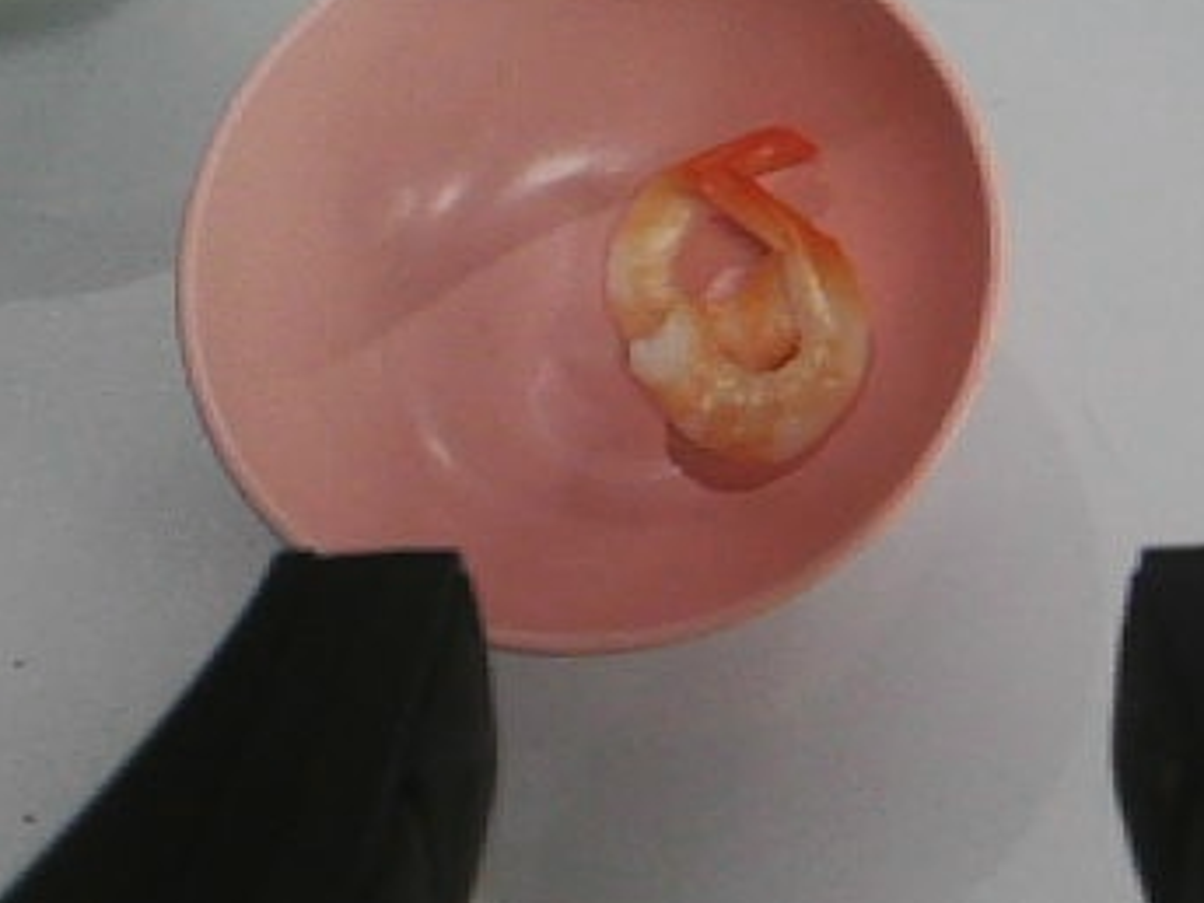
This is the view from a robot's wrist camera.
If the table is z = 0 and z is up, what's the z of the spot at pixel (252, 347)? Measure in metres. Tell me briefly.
Its height is 0.048 m.
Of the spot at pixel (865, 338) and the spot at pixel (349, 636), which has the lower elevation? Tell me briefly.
The spot at pixel (865, 338) is lower.
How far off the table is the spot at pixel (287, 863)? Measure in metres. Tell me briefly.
Its height is 0.231 m.
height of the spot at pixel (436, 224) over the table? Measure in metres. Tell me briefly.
Its height is 0.021 m.
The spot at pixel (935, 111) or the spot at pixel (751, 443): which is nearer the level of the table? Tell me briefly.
It's the spot at pixel (751, 443).
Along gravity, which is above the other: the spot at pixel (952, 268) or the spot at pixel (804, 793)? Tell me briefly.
The spot at pixel (952, 268) is higher.
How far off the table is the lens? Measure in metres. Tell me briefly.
The camera is at 0.319 m.
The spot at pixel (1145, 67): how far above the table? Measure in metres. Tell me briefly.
Its height is 0.000 m.
